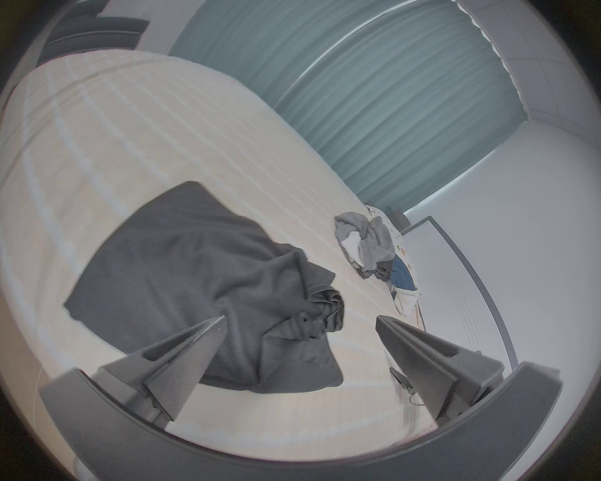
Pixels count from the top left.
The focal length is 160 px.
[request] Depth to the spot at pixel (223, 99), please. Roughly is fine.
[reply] 18in
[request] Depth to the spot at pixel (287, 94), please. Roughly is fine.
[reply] 45in
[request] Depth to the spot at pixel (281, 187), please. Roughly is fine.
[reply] 16in
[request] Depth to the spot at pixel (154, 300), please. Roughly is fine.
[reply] 4in
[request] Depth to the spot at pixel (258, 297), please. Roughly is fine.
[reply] 7in
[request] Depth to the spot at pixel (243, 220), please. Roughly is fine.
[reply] 9in
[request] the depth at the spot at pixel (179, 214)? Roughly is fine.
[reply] 6in
